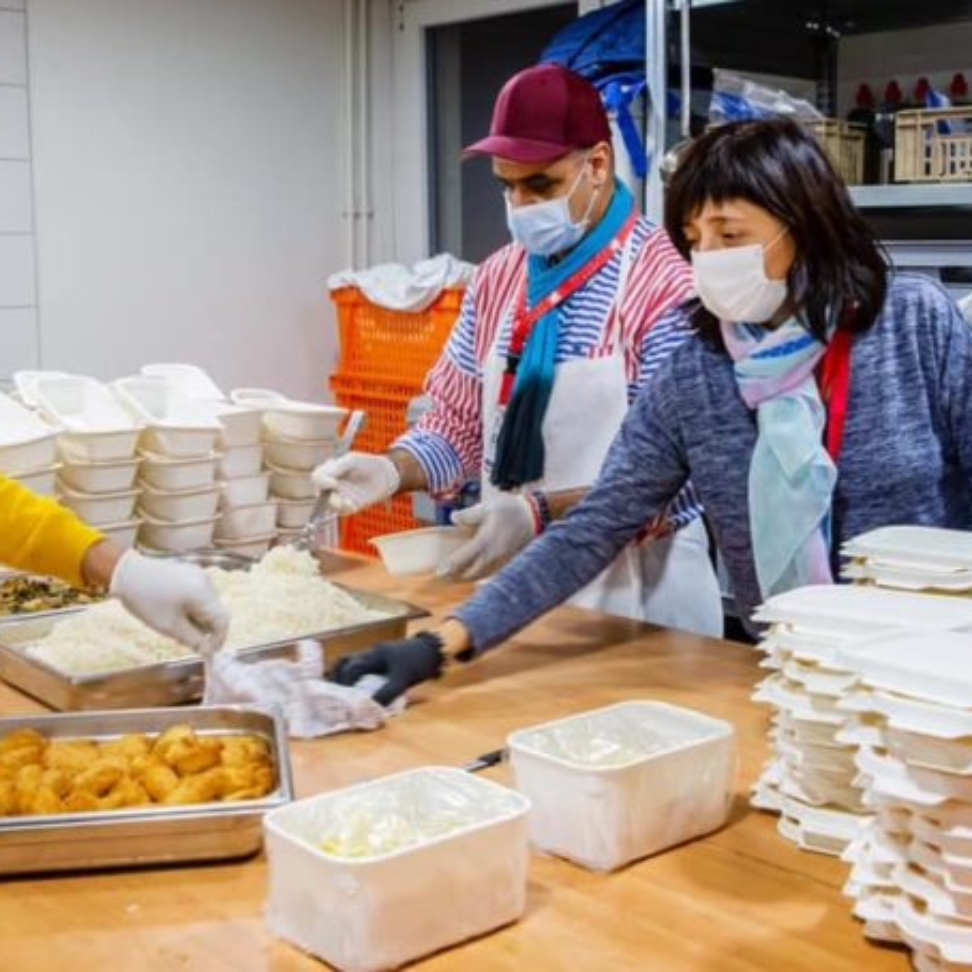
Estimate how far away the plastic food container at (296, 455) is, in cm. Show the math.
Opposite edges: (262, 453), (335, 454)
Physical size ≈ 15.2 cm
Size in pixels = √((335 - 262)² + (454 - 453)²) = 73 px
Focal length ≈ 1440 px
Distance from the camera = focal length · physical size / size in pixels = 1440 · 15.2 / 73 = 299.8 cm
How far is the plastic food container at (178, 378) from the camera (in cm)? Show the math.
Opposite edges: (144, 365), (226, 400)
Physical size ≈ 20.2 cm
Size in pixels = √((226 - 144)² + (400 - 365)²) = 89 px
Distance from the camera = focal length · physical size / size in pixels = 1440 · 20.2 / 89 = 326.8 cm
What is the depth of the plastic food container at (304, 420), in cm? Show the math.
Opposite edges: (261, 416), (343, 425)
Physical size ≈ 17.2 cm
Size in pixels = √((343 - 261)² + (425 - 416)²) = 82 px
Distance from the camera = focal length · physical size / size in pixels = 1440 · 17.2 / 82 = 302.0 cm
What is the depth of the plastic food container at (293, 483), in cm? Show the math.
Opposite edges: (268, 482), (320, 487)
Physical size ≈ 11.0 cm
Size in pixels = √((320 - 268)² + (487 - 482)²) = 52 px
Distance from the camera = focal length · physical size / size in pixels = 1440 · 11.0 / 52 = 304.6 cm
